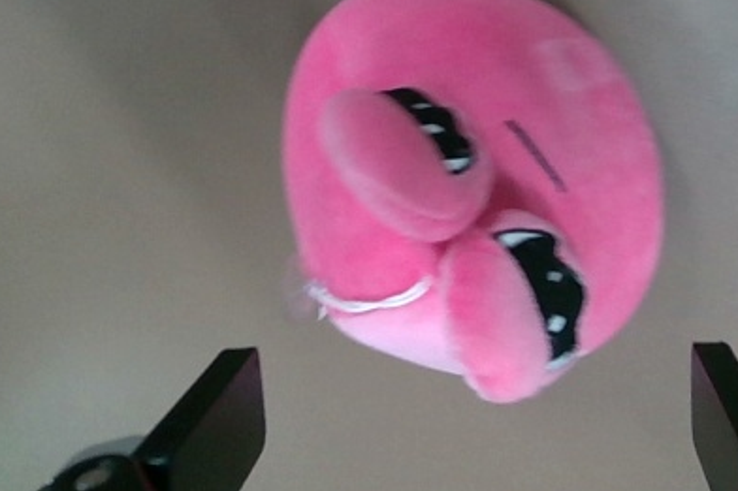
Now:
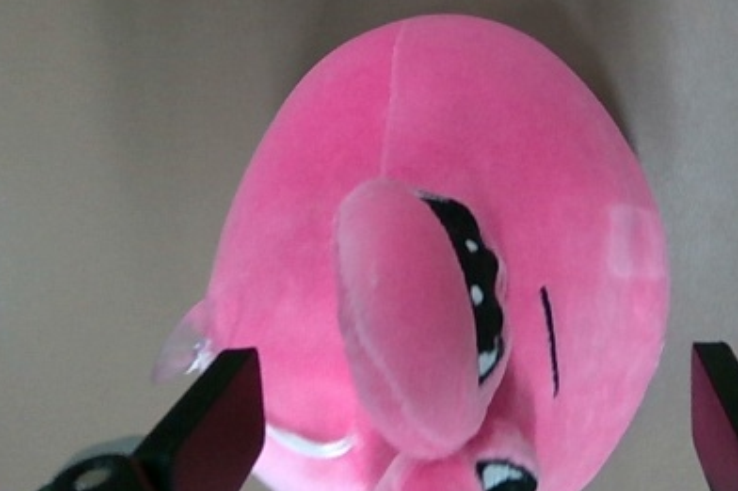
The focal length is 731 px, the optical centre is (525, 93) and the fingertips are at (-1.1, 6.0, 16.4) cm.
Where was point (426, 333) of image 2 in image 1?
[386, 150]
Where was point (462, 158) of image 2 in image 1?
[405, 64]
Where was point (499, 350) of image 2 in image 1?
[471, 159]
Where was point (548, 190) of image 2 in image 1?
[478, 54]
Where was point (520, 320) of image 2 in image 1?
[493, 143]
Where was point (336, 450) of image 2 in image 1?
[416, 288]
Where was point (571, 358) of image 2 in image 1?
[559, 160]
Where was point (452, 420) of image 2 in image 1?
[439, 197]
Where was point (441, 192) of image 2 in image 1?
[395, 87]
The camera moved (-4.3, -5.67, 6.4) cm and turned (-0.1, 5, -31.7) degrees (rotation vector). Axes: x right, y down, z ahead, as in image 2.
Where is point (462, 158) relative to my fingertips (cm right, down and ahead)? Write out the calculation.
In image 1: (405, 64)
Lens distortion: small
Without the rotation = (405, 64) rotated by (0.1, -5, 31.7) degrees = (376, -15)
Shift in y = -15 − 158 = -173 px
Pixels from centre = -15 − 93 = -108 px
Depth = (focal length × move down − pixels from centre × move ahead) ÷ shift = (731 × (-5.67) − (-108) × 6.4) ÷ (-173) = (-4144.77 − (-691.2)) ÷ (-173) = -3453.57 ÷ (-173) = 20.0 cm
Right of the camera = (x − centre x) × depth ÷ focal length = (462 − 525) × 20.0 ÷ 731 = -1.7 cm
Down from the camera = (y − centre y) × depth ÷ focal length = (158 − 93) × 20.0 ÷ 731 = 1.8 cm
Offset = (right, down, depth) − fingertips = (-1.7, 1.8, 20.0) − (-1.1, 6.0, 16.4) = (-0.6, -4.2, 3.6) cm
Between the fingers? no
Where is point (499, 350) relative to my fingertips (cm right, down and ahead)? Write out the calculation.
In image 1: (471, 159)
Lens distortion: small
Without the rotation = (471, 159) rotated by (0.1, -5, 31.7) degrees = (383, 103)
Shift in y = 103 − 350 = -247 px
Pixels from centre = 103 − 93 = 10 px
Depth = (focal length × move down − pixels from centre × move ahead) ÷ shift = (731 × (-5.67) − 10 × 6.4) ÷ (-247) = (-4144.77 − 64) ÷ (-247) = -4208.77 ÷ (-247) = 17.0 cm
Right of the camera = (x − centre x) × depth ÷ focal length = (499 − 525) × 17.0 ÷ 731 = -0.6 cm
Down from the camera = (y − centre y) × depth ÷ focal length = (350 − 93) × 17.0 ÷ 731 = 6.0 cm
Offset = (right, down, depth) − fingertips = (-0.6, 6.0, 17.0) − (-1.1, 6.0, 16.4) = (0.5, 0.0, 0.6) cm
Between the fingers? maybe
